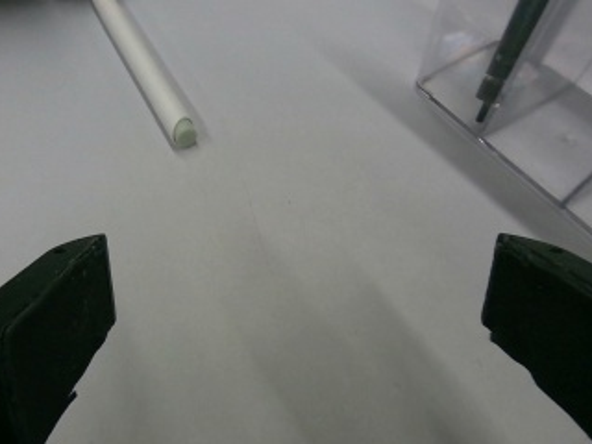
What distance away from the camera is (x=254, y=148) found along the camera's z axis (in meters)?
0.180

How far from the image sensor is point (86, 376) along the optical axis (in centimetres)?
13.0

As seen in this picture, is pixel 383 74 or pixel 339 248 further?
pixel 383 74

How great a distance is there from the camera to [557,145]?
0.177m

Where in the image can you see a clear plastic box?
(563, 102)

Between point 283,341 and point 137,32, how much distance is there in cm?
19.5

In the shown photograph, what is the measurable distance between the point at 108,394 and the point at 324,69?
6.83 inches

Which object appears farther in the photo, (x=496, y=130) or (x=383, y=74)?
(x=383, y=74)

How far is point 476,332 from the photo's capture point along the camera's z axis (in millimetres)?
139

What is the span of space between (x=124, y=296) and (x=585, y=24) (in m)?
0.204

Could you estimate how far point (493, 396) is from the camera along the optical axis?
0.424 ft

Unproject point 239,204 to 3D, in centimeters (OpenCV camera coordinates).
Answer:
(-2.4, -0.7, 16.5)

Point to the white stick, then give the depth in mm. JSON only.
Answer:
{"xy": [148, 69], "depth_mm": 193}

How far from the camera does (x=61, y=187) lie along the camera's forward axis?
170mm

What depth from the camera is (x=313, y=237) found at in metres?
0.157

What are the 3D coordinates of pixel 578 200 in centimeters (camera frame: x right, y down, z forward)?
(10.8, -0.8, 16.4)

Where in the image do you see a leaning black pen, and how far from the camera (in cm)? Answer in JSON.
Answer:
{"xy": [505, 56], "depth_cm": 16.0}

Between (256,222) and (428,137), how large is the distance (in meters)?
0.085

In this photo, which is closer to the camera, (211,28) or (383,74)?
(383,74)

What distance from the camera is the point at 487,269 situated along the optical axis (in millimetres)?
150
